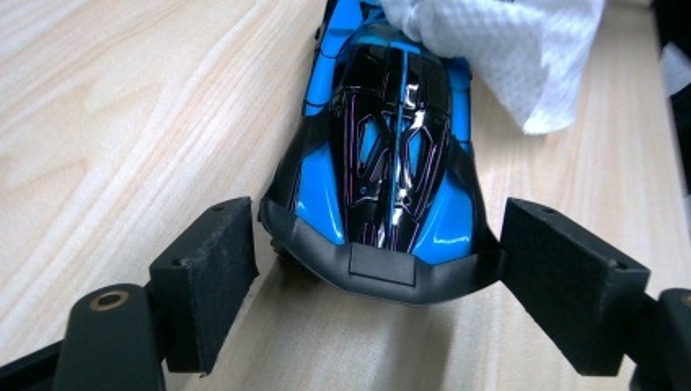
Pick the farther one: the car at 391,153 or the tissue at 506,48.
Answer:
I think the tissue.
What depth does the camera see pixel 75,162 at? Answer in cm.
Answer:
12.2 centimetres, roughly.
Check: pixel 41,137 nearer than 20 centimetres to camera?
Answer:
Yes.
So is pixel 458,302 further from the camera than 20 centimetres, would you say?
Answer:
No.
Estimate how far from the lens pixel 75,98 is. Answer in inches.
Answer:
It's about 5.3 inches away.
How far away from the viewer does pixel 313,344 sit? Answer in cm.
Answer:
It's 10.7 centimetres away.
